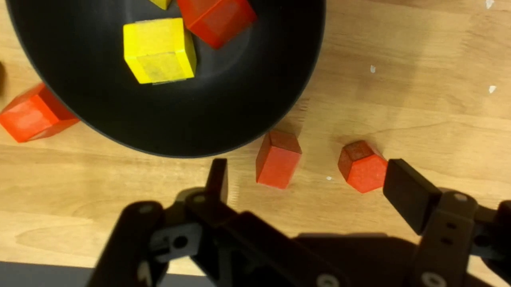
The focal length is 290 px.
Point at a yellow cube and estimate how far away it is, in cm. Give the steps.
Position in the image: (160, 59)
Endpoints: (155, 20), (163, 81)
Apparent span = sqrt((163 - 155)^2 + (81 - 20)^2) = 62 px
Physical span: about 4.0 cm
Depth = focal length * physical span / apparent span = 290 * 4.0 / 62 = 18.7 cm
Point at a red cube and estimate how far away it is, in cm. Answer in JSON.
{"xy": [217, 18], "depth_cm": 19.3}
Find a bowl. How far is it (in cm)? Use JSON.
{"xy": [192, 118], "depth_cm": 21.6}
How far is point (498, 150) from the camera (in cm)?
27.3
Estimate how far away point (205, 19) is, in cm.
18.9
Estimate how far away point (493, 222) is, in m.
0.111
